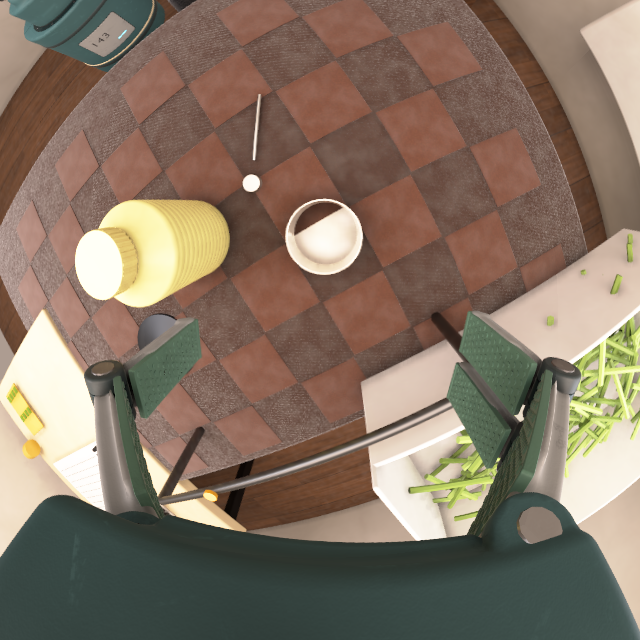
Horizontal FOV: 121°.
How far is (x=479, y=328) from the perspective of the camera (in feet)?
0.484

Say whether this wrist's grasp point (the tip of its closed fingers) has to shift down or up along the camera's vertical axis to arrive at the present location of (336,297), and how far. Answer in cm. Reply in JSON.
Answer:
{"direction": "up", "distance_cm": 6.6}

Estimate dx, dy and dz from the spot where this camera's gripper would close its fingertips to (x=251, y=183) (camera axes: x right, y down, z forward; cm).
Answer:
(-14.5, -29.7, 39.1)

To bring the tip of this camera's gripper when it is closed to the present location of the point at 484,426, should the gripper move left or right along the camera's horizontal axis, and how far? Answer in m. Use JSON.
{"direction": "right", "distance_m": 0.078}

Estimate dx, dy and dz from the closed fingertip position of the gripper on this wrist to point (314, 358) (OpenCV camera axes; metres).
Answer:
(-0.018, 0.073, 0.533)

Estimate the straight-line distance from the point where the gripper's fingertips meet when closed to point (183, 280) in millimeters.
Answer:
376

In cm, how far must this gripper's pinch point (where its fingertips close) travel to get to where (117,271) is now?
31.4

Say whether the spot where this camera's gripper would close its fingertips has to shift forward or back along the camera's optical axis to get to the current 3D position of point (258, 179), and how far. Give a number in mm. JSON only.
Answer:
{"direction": "forward", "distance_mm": 388}

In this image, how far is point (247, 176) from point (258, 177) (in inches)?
0.92

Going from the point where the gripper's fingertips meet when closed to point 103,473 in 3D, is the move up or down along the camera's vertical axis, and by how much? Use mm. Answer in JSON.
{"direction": "down", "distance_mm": 28}

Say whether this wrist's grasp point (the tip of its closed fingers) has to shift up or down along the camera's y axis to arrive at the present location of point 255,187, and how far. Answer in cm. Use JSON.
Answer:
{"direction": "up", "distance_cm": 28.8}

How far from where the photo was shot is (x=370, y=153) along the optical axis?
21.44 inches

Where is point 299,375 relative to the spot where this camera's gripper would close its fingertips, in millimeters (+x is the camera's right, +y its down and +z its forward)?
(-55, 117, 552)

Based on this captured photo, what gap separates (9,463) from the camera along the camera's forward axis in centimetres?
86.6

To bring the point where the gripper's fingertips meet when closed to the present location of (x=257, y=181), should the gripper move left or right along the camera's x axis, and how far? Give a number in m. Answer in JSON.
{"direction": "left", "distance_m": 0.132}

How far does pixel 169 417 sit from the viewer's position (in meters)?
0.803

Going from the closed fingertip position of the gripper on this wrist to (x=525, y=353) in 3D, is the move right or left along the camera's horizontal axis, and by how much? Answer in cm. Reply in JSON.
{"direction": "right", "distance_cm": 8.4}

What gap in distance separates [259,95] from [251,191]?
21.4 centimetres

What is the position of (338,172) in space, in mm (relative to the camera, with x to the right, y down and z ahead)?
(37, -298, 563)
